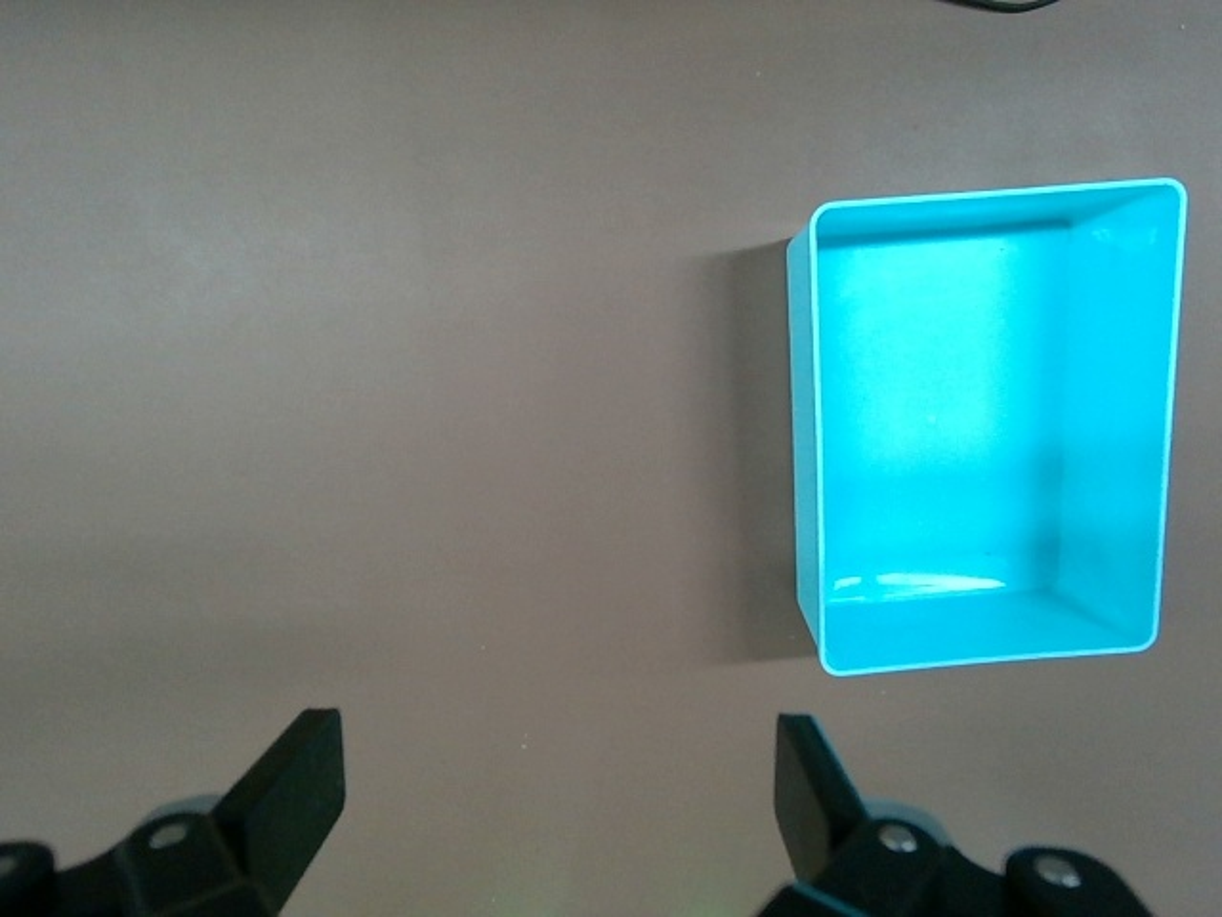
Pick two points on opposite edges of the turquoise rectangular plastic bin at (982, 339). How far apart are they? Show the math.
Actual span: about 25.5 cm
Edge pixels: (795, 432), (1169, 422)
Span in pixels = sqrt((1169 - 795)^2 + (432 - 422)^2) = 374 px
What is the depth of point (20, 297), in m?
0.567
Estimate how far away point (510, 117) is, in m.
0.549
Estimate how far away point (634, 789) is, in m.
0.649
